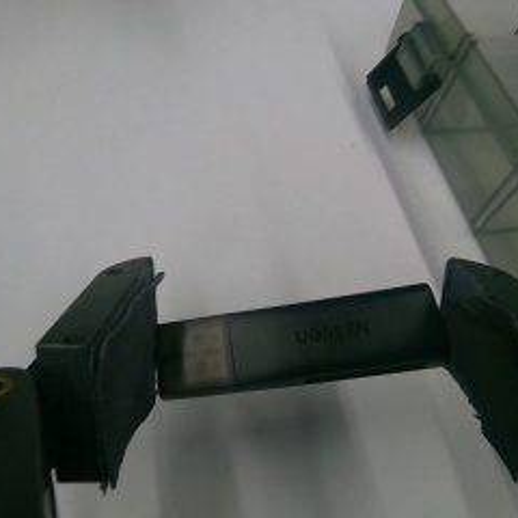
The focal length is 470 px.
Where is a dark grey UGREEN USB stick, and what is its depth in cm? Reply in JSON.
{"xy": [372, 333], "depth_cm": 8.5}
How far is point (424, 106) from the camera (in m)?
0.18
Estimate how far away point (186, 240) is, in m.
0.15
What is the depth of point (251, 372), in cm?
8.3
